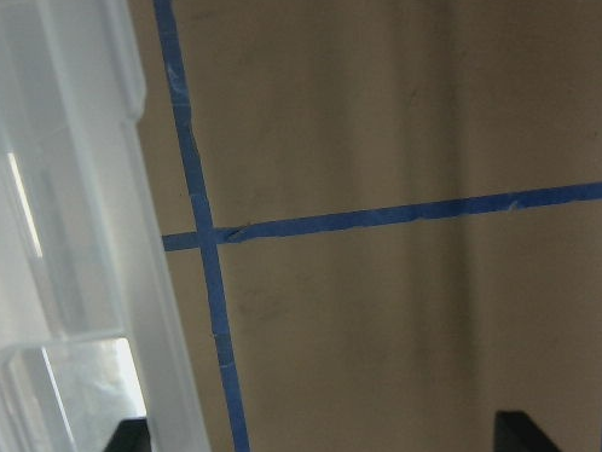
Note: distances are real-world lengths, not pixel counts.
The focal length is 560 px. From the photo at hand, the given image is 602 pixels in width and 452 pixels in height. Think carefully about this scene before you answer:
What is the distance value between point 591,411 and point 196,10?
33.9 cm

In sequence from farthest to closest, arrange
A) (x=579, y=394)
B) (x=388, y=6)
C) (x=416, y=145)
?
(x=579, y=394)
(x=416, y=145)
(x=388, y=6)

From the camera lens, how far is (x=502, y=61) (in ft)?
0.974

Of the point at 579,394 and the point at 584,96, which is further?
the point at 579,394

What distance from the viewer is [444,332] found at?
1.132 ft

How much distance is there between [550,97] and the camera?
0.303 metres

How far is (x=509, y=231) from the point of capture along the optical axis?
326mm

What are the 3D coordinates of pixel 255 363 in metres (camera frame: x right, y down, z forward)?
(-0.028, 0.086, 0.350)

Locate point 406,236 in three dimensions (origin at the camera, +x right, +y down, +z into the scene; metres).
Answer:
(0.061, 0.006, 0.326)

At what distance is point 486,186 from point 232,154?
14.2cm

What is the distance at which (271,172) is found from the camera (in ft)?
1.026

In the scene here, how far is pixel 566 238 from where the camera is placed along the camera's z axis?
1.074 ft

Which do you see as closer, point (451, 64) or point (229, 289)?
point (451, 64)

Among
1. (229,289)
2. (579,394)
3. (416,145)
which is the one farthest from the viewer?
(579,394)

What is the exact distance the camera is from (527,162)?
12.35 inches

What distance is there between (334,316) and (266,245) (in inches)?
2.38

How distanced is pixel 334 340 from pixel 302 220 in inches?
3.12

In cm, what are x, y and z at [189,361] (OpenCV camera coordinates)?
(-7.0, 8.5, 34.8)

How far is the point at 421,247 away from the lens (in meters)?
0.328

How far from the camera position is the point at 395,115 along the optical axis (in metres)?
0.305

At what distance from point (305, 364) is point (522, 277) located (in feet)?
0.459

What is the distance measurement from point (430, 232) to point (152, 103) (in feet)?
0.561

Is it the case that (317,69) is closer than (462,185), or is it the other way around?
(317,69)
